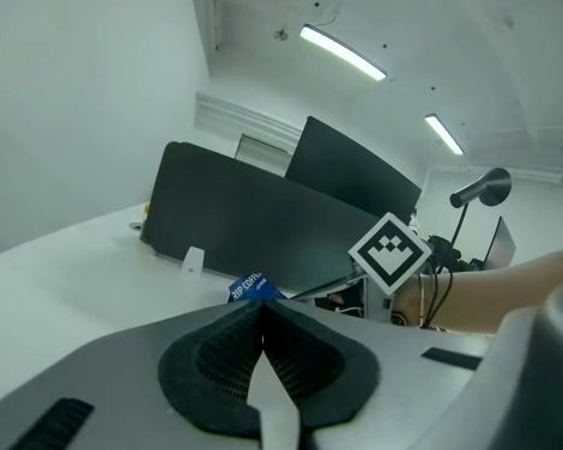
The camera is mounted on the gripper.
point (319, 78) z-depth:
271.0 cm
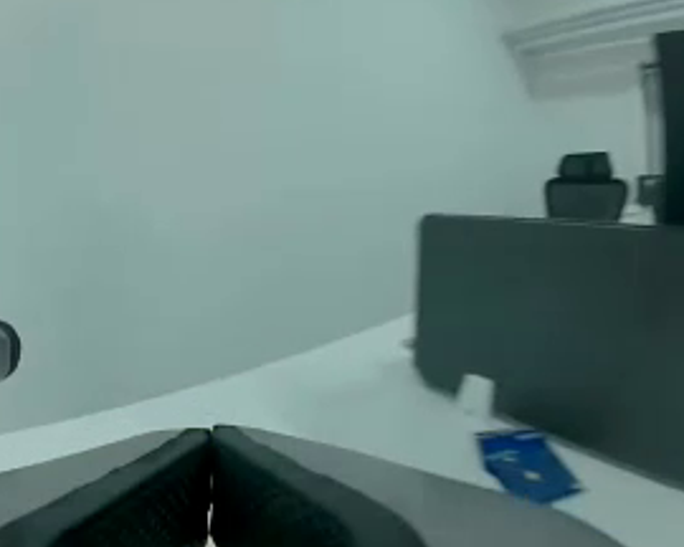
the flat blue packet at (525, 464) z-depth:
40.2 cm
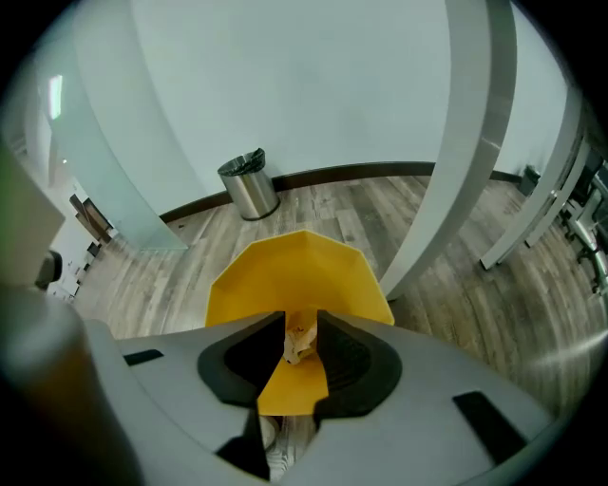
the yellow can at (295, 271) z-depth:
26.4 cm
